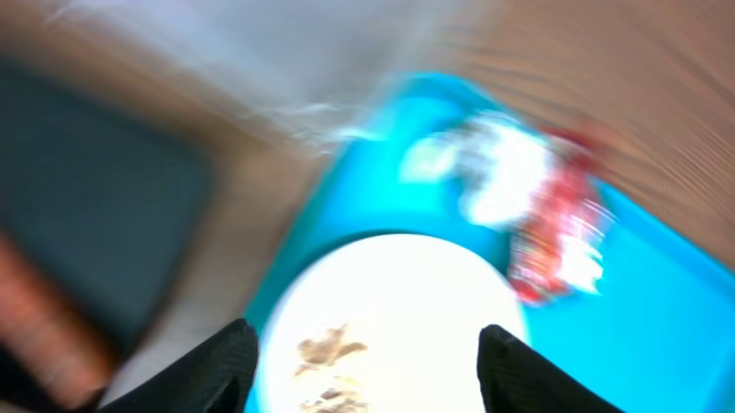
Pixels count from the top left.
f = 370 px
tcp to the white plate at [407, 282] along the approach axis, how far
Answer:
15.0 centimetres
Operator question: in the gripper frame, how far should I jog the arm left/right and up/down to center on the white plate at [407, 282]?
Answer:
2.8 centimetres to the right; 9.8 centimetres down
